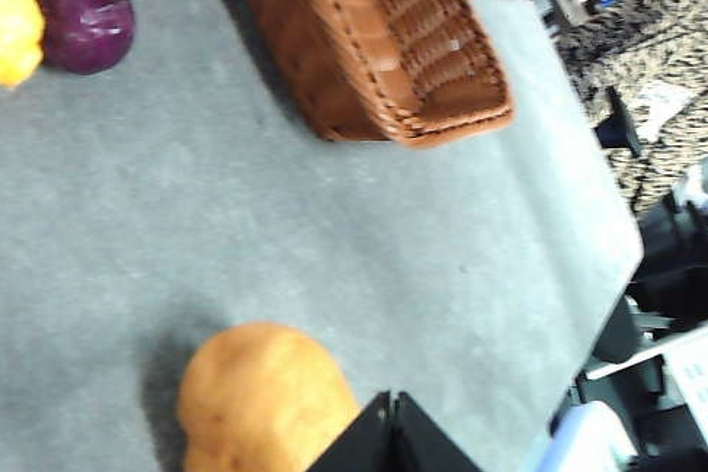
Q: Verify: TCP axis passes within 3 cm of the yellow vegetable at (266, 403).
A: nope
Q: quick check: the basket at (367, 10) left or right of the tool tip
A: left
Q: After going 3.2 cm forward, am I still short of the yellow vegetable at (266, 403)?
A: yep
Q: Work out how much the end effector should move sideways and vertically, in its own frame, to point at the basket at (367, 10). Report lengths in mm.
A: 17 left and 87 up
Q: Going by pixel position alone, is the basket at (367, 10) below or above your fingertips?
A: above
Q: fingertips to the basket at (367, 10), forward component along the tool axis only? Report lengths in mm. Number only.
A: 376
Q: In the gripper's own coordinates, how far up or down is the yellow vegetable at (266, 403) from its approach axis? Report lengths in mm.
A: 38 down
